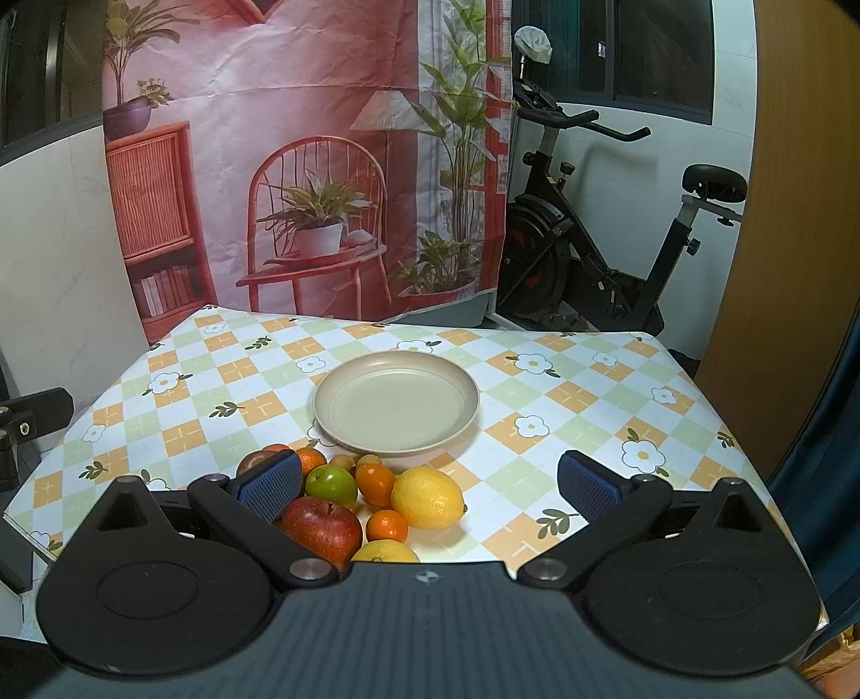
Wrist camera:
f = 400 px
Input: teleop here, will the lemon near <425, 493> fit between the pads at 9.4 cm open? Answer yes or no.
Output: yes
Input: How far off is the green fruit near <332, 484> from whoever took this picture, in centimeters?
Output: approx. 33 cm
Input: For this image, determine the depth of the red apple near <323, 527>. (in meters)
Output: approx. 0.28 m
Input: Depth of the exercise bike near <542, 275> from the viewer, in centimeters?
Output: approx. 146 cm
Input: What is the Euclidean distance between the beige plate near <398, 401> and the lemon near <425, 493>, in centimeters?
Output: approx. 18 cm
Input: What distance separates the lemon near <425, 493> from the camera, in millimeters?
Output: approx. 321 mm
